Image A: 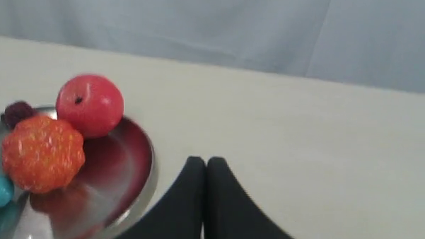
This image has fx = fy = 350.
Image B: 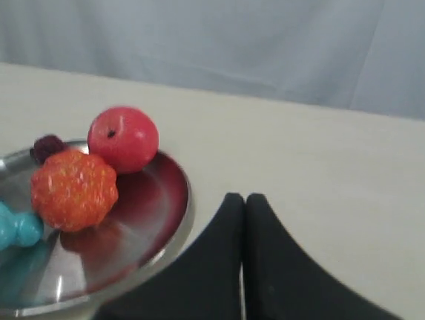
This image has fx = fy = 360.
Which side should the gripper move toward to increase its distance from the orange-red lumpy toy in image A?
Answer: right
